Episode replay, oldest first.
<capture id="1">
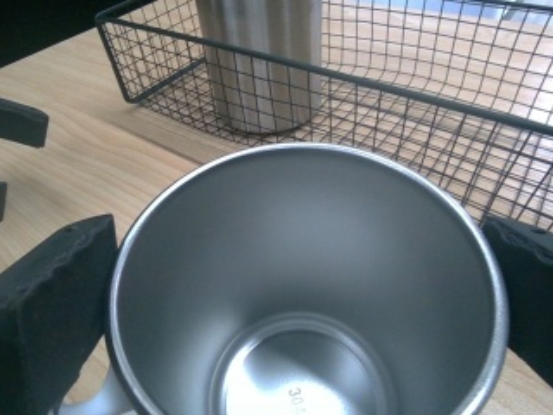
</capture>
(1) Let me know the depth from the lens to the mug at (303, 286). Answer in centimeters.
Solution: 11.8
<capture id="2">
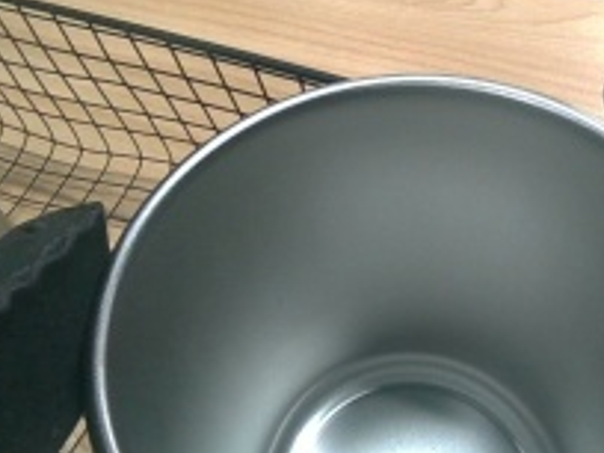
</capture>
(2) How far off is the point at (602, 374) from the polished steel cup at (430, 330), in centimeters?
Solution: 3.1
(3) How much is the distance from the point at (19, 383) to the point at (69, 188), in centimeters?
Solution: 19.1
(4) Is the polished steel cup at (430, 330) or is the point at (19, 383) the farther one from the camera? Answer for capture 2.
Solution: polished steel cup at (430, 330)
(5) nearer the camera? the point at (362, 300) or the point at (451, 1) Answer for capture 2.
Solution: point at (362, 300)
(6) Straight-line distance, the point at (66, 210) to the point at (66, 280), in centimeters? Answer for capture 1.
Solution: 21.3
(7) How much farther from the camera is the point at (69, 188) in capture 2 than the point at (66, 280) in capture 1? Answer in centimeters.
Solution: 18.4
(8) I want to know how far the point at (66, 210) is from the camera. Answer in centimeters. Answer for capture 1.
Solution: 25.0
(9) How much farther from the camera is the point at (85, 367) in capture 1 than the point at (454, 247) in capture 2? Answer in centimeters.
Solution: 6.6
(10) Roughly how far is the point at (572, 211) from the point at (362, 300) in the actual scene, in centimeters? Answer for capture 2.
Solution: 3.9
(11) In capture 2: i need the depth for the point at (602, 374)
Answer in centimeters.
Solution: 9.4
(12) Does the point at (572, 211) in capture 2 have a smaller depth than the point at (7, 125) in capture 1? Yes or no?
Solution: Yes
